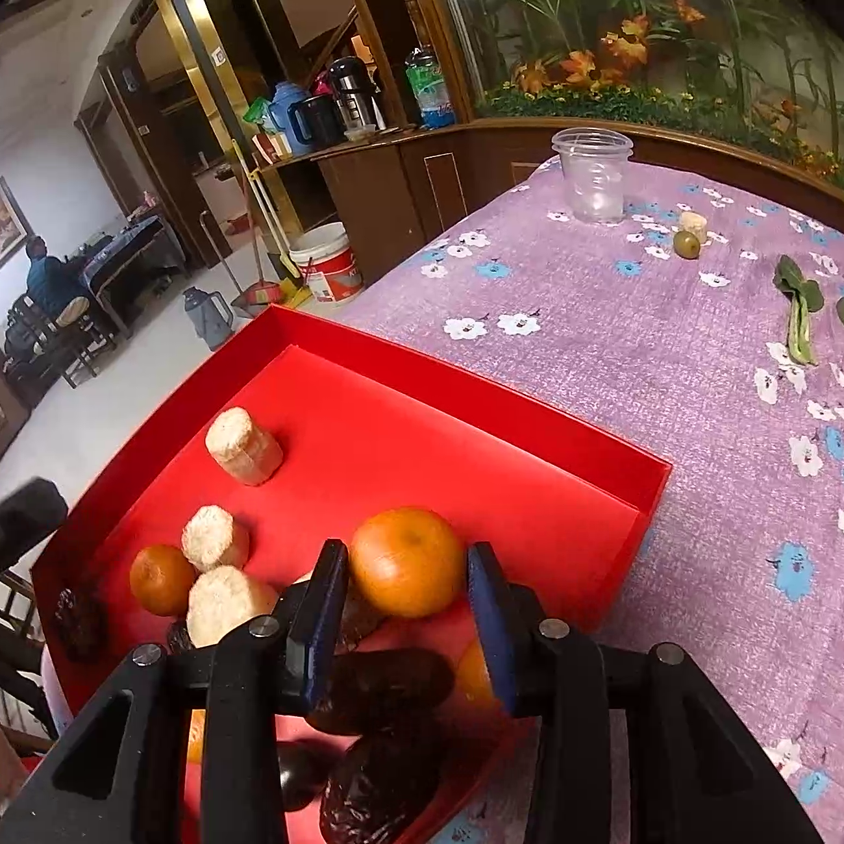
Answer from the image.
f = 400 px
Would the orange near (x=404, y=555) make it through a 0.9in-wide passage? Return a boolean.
False

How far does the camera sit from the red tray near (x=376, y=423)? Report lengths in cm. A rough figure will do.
20cm

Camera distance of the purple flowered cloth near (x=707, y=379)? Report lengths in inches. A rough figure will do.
7in

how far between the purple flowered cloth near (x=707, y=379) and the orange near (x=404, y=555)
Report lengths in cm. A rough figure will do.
19cm

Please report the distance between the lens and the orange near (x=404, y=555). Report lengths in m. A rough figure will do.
0.11m

